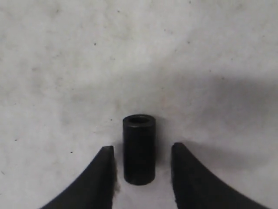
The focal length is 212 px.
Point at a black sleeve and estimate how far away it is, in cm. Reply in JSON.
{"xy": [139, 147], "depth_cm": 10.1}
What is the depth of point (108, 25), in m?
0.107
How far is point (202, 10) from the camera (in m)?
0.101
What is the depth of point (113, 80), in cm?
11.4
